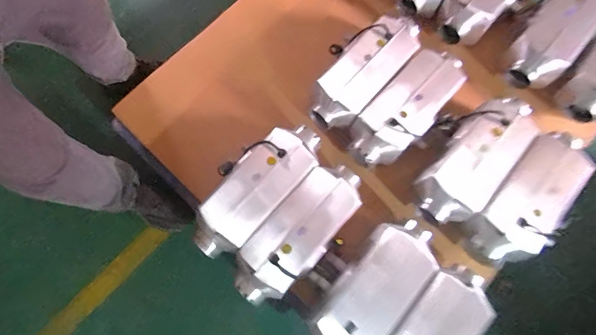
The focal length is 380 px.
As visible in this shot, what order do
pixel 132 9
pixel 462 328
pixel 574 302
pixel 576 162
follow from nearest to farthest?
pixel 462 328, pixel 576 162, pixel 574 302, pixel 132 9

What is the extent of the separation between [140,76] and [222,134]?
15.54 inches

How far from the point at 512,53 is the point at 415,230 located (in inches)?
23.43

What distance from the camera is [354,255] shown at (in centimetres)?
91.3

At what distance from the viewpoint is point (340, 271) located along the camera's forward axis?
88.8cm

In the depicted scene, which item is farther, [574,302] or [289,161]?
[574,302]

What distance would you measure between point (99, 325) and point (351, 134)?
93.5cm

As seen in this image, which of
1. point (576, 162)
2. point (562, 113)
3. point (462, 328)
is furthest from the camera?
point (562, 113)

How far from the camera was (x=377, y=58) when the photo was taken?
3.280ft

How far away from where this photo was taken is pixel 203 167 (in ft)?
3.181

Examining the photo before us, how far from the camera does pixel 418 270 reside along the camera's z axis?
2.930 ft

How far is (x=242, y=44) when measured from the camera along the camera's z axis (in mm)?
1201

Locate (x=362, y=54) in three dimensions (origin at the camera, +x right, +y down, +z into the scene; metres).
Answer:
(0.166, -0.295, 0.993)

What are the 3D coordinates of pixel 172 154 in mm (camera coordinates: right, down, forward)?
(-341, -34, 999)

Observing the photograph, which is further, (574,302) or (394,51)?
(574,302)

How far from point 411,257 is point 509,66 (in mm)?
619

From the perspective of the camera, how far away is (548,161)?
0.970 metres

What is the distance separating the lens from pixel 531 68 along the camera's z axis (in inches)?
41.15

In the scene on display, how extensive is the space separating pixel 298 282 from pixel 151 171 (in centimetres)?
57.6

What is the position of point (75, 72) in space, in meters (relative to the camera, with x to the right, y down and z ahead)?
(-0.695, -0.296, 1.125)

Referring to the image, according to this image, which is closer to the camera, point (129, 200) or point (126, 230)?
point (129, 200)

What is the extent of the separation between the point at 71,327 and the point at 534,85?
149.1 cm

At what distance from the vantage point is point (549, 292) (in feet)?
4.076
